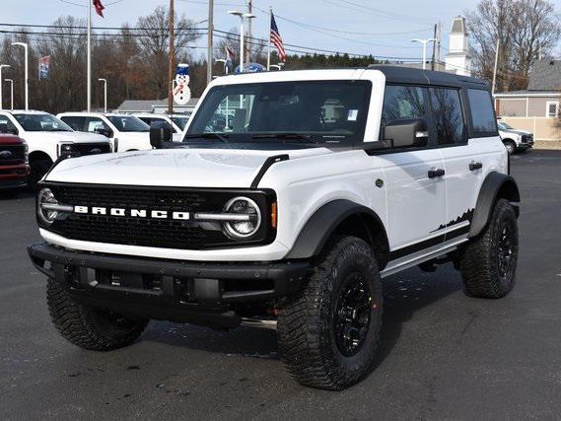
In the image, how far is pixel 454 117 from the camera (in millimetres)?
6378

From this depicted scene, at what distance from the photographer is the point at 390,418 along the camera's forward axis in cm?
405

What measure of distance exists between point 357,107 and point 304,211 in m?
1.37

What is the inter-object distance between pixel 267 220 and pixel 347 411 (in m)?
1.15

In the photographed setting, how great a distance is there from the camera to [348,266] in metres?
4.35

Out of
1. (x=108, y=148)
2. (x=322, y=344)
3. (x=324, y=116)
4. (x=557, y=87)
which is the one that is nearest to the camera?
(x=322, y=344)

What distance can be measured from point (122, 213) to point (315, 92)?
74.0 inches

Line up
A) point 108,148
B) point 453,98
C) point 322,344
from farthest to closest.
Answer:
point 108,148, point 453,98, point 322,344

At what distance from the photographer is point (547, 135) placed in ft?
208

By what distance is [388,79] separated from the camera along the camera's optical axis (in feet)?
17.7

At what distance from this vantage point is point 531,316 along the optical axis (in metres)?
6.28

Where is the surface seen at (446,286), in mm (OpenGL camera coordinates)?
(1619, -742, -7468)

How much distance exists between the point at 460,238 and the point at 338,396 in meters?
2.37

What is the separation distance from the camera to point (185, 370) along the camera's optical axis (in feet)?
15.9

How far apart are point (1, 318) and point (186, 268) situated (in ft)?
9.25

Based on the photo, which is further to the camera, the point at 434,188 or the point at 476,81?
the point at 476,81

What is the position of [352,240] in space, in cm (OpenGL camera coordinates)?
(42, -17, -447)

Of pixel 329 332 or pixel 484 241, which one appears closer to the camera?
pixel 329 332

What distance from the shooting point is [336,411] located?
13.5 ft

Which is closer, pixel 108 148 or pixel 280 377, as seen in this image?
pixel 280 377

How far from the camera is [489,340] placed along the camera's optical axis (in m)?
5.55

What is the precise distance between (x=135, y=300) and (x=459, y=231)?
3.03 metres

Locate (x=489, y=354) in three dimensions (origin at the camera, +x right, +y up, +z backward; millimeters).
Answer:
(1423, -980, -5206)
